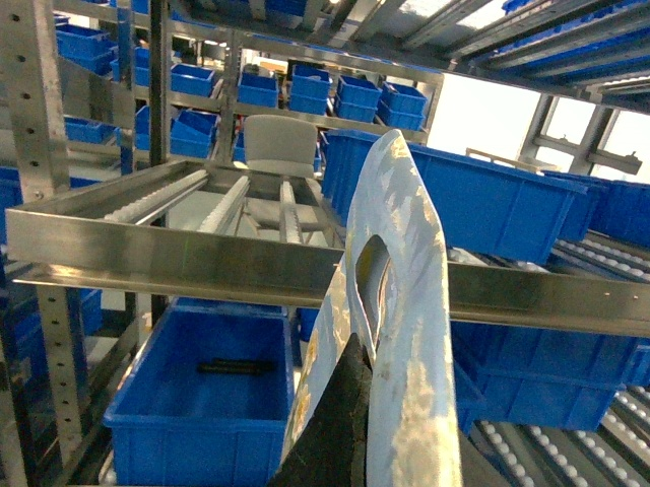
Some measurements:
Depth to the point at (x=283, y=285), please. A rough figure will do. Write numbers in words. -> sixty centimetres
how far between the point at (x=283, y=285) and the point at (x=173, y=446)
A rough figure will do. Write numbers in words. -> forty-three centimetres
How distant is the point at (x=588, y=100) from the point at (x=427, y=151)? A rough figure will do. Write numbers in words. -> one hundred eight centimetres
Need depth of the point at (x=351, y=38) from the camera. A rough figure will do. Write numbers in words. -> one hundred twenty-five centimetres
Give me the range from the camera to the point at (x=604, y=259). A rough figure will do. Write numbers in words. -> one hundred six centimetres
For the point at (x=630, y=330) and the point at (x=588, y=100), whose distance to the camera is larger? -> the point at (x=588, y=100)
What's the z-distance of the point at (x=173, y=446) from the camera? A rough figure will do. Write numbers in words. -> seventy-seven centimetres
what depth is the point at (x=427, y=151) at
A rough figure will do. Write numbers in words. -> seventy centimetres
